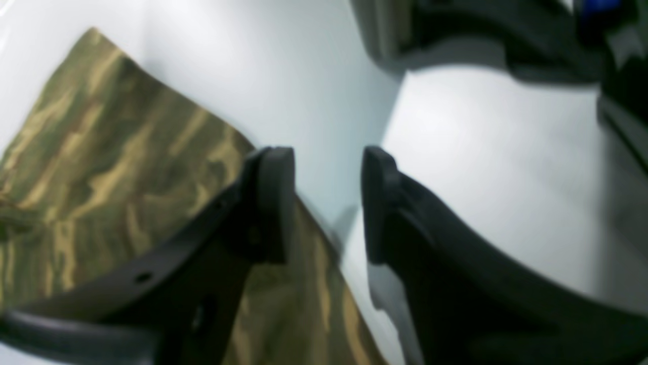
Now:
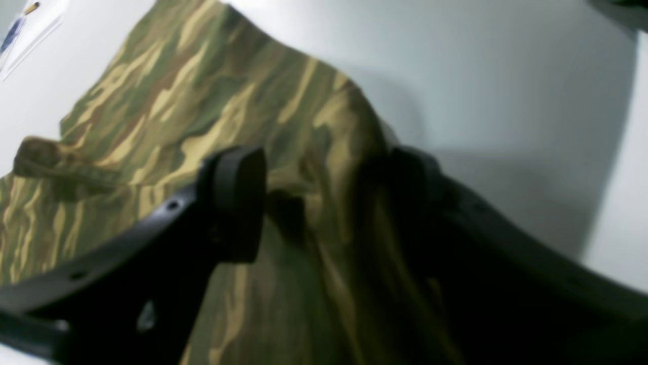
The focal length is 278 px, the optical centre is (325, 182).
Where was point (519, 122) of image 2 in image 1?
[325, 156]
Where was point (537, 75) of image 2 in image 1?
[333, 125]
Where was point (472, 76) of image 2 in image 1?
[300, 128]
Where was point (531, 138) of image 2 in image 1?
[331, 165]
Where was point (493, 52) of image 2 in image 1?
[311, 112]
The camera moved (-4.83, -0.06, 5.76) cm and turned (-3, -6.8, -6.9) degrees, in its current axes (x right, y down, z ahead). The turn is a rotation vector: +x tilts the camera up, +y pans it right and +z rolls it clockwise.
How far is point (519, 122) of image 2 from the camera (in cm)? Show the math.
In image 1: (325, 156)
Lens distortion: small
Without the rotation = (325, 156) rotated by (3, 6.8, 6.9) degrees = (362, 143)
Disparity in x = 362 - 519 = -157 px
Pixels from centre = 362 - 325 = 37 px
Depth = (focal length * move right - pixels from centre * move ahead) / disparity = (278 * (-4.83) - 37 * 5.76) / (-157) = (-1342.74 - 213.12) / (-157) = -1555.86 / (-157) = 9.9 cm
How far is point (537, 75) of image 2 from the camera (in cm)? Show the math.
In image 1: (333, 125)
Lens distortion: small
Without the rotation = (333, 125) rotated by (3, 6.8, 6.9) degrees = (374, 112)
Disparity in x = 374 - 537 = -163 px
Pixels from centre = 374 - 325 = 49 px
Depth = (focal length * move right - pixels from centre * move ahead) / disparity = (278 * (-4.83) - 49 * 5.76) / (-163) = (-1342.74 - 282.24) / (-163) = -1624.98 / (-163) = 10.0 cm
